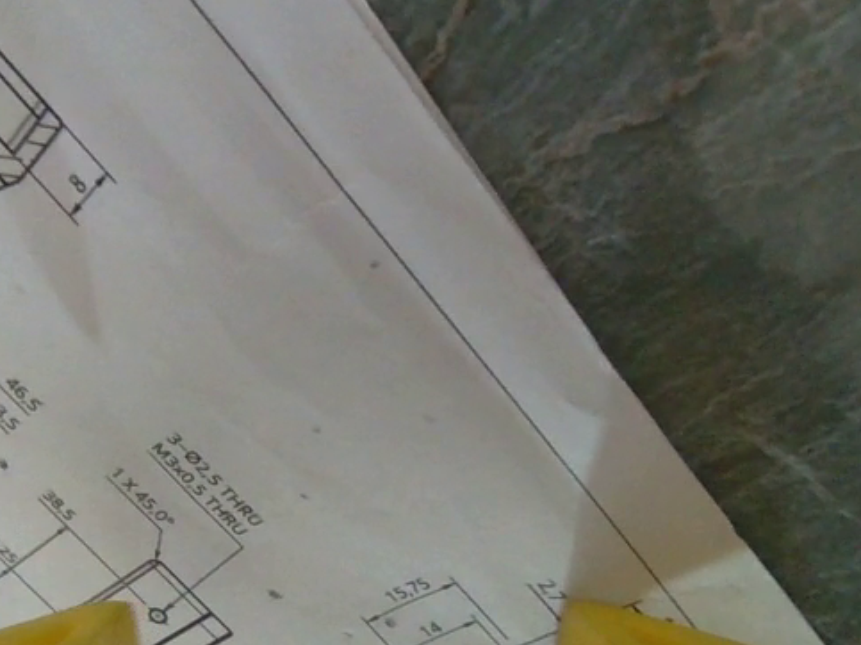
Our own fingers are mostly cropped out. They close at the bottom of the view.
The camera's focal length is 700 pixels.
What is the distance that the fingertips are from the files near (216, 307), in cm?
4.7 centimeters
